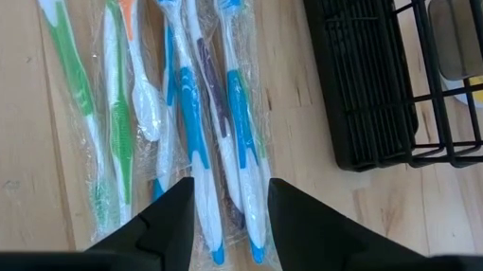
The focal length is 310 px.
Is the green toothbrush near column 121, row 139 less than 50mm from where the fingers end? Answer yes or no.

No

